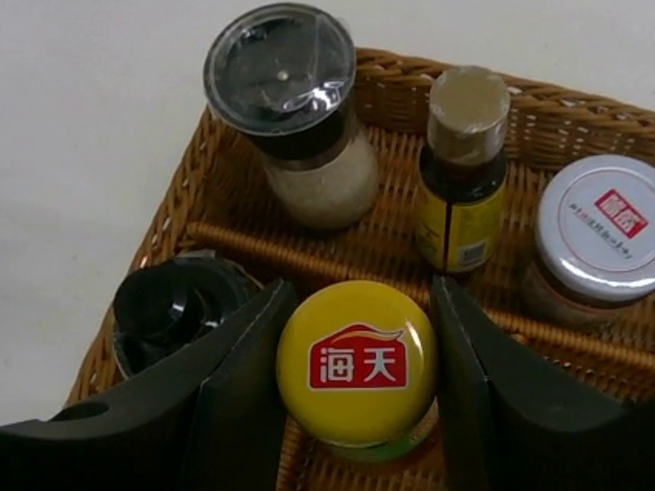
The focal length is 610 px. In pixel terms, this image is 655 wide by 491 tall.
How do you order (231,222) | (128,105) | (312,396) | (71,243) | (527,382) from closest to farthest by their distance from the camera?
(527,382) < (312,396) < (231,222) < (71,243) < (128,105)

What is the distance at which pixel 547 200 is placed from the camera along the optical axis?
0.809 feet

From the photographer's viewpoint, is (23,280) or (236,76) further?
(23,280)

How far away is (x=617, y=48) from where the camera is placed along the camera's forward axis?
380 mm

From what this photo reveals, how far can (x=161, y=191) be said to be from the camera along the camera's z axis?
394mm

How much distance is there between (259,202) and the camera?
1.223ft

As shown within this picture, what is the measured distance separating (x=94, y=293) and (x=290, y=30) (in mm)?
213

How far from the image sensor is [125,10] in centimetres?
45.2

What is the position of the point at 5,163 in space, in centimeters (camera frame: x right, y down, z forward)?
(-21.4, -5.5, 41.9)

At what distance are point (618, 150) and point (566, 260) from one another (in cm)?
11.2

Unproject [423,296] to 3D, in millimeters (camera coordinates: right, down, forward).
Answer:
(45, 24, 283)

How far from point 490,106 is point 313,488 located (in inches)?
8.33

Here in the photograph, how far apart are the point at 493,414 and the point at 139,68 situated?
41.7cm

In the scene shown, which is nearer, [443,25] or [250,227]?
[250,227]

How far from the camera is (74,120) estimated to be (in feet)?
1.389

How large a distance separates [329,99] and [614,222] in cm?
12.6

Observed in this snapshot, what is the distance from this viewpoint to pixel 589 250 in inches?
9.34

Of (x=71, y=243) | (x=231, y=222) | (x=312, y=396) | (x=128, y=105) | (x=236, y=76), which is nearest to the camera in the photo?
(x=312, y=396)

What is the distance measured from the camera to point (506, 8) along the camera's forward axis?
0.404 metres

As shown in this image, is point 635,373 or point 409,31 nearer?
point 635,373

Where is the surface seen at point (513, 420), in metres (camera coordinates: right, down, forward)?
(0.020, 0.019, 0.064)

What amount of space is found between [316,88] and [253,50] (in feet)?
0.109

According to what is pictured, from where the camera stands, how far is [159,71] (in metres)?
0.428
